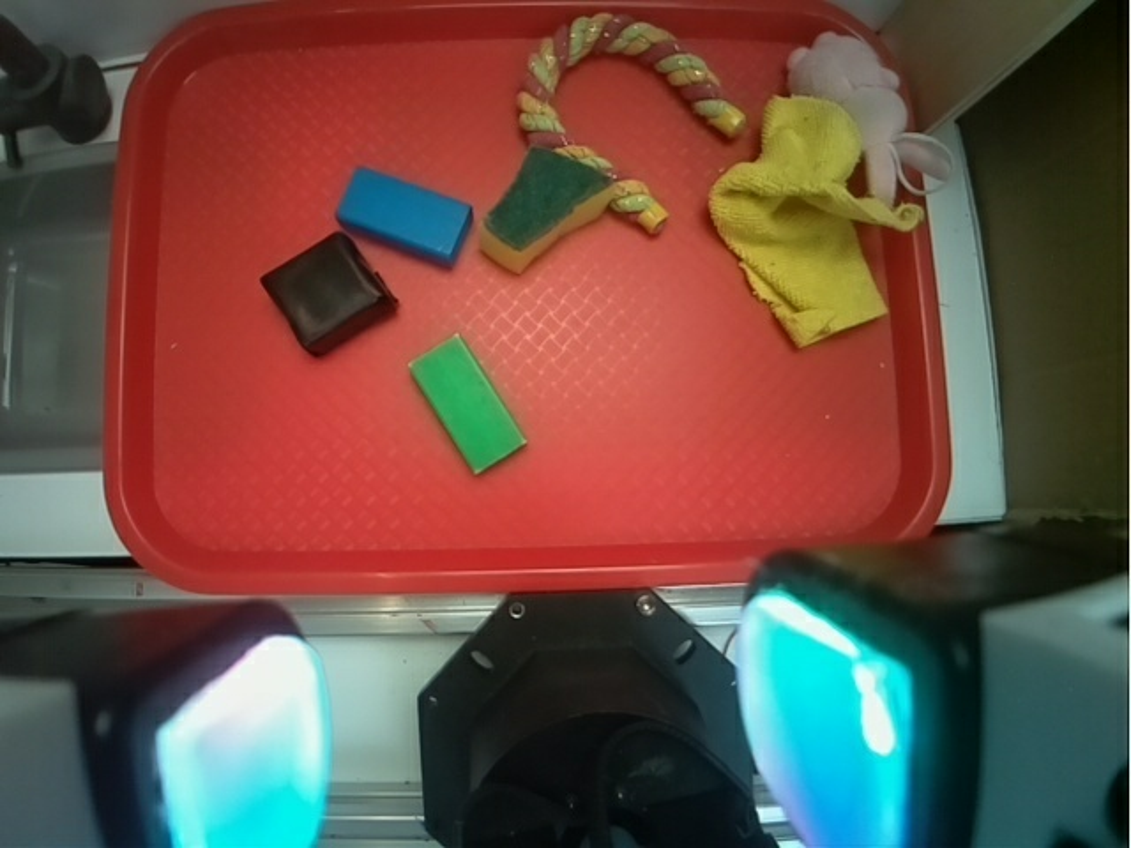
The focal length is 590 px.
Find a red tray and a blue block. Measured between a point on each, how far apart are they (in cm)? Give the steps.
Red tray: pixel (159, 513), depth ≈ 27.6 cm
Blue block: pixel (405, 216), depth ≈ 27.6 cm
Gap in the image plane ≈ 18.7 cm
Depth gap = 27.6 - 27.6 = 0.0 cm
Straight-line distance = √(gap in the image plane² + depth gap²) = √(18.7² + 0.0²) = 18.7 cm
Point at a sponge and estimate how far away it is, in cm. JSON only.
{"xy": [543, 205], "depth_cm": 26.2}
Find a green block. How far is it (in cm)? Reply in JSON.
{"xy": [465, 405], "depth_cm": 26.8}
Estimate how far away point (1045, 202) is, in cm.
25.4
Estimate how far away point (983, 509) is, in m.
0.290
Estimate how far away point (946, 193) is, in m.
0.298
